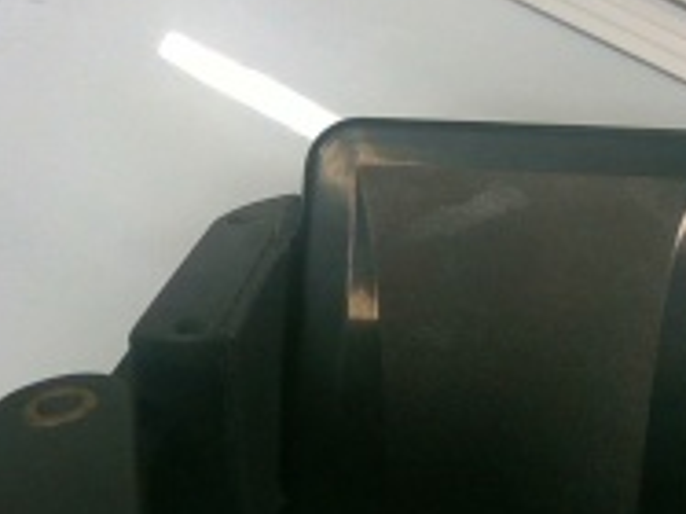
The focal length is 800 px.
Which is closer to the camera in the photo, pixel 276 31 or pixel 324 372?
pixel 324 372

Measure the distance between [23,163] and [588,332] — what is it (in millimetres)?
92

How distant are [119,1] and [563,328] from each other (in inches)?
3.61

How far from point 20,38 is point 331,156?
7.1cm

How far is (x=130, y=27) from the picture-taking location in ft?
0.429

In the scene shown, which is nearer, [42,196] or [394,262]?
[394,262]

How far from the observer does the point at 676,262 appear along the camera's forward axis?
0.257 ft

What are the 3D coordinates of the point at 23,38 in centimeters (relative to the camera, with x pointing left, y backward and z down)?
(5.0, -13.4, -3.5)

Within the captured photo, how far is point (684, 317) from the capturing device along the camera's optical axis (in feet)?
0.252

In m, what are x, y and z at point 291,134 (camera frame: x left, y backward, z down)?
(0.007, -0.122, -0.018)

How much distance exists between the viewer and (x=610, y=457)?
0.075 m

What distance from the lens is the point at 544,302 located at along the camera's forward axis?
79 millimetres

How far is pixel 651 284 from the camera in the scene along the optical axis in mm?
78

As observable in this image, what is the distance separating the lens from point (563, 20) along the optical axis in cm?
11.5

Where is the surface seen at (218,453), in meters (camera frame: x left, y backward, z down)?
(0.011, -0.071, 0.017)

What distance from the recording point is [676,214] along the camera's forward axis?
0.079m

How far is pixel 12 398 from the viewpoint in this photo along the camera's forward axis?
72 millimetres

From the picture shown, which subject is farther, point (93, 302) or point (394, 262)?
point (93, 302)

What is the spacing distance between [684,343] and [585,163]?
2.1 centimetres
